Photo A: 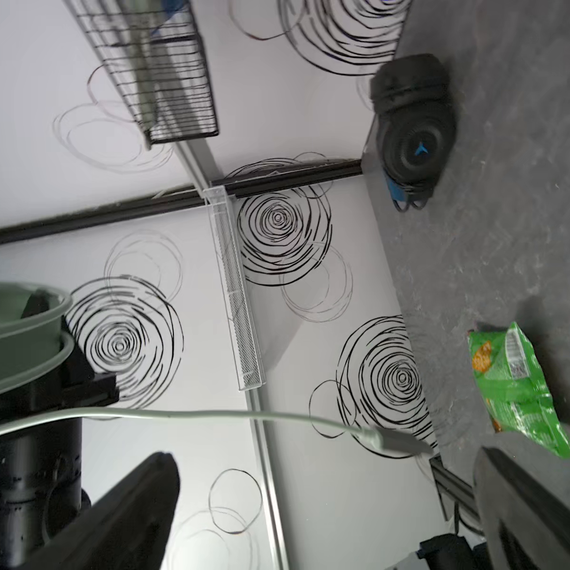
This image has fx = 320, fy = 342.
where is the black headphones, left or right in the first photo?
right
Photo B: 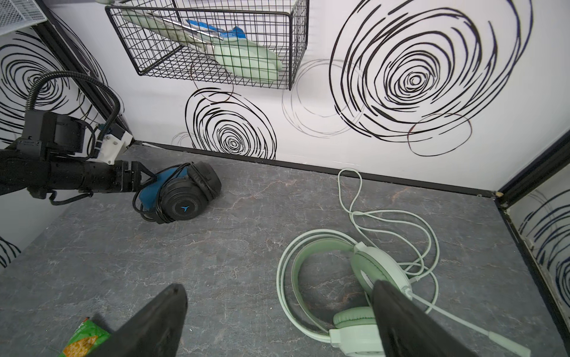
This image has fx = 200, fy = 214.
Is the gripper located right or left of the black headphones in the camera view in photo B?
right
